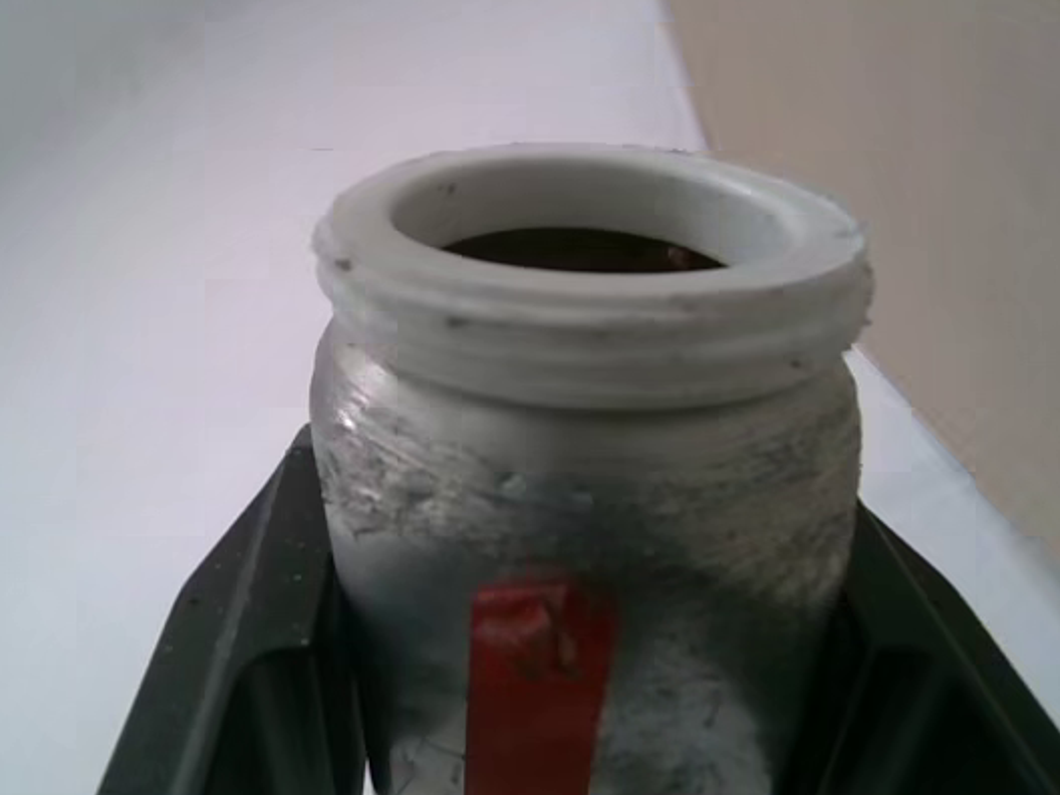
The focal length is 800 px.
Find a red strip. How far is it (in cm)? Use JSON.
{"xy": [535, 771], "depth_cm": 6.2}
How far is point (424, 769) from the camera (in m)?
0.07
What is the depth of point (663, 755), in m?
0.06
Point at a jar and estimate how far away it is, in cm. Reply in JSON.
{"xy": [643, 434], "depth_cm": 5.4}
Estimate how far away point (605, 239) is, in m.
0.07
